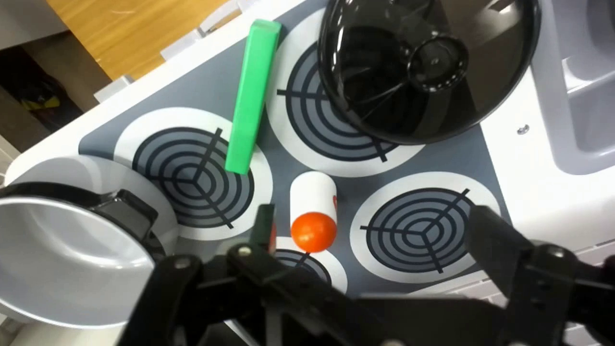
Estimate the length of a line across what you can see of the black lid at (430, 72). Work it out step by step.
Actual size ≈ 12.3 cm
Edges: (318, 72), (524, 72)
Size in pixels = 524 - 318 = 206 px
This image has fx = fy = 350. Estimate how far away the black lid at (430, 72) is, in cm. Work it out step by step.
Depth = focal length * actual size / size in pixels = 350 * 12.3 / 206 = 20.9 cm
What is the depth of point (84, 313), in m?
0.268
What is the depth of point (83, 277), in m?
0.292
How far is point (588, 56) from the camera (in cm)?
26.9
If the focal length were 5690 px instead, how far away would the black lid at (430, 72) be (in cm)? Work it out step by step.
Depth = focal length * actual size / size in pixels = 5690 * 12.3 / 206 = 339.7 cm
